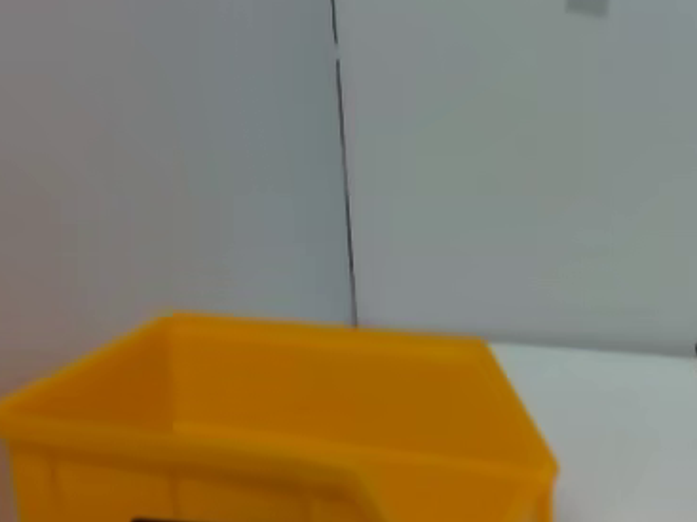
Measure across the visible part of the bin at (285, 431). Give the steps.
Physical size ≈ 24.1 cm
Opposite edges: (9, 449), (551, 488)
Apparent size = √((551 - 9)² + (488 - 449)²) = 543 px
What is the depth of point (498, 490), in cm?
54.9
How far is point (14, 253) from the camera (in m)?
0.583
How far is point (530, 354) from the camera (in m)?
0.867
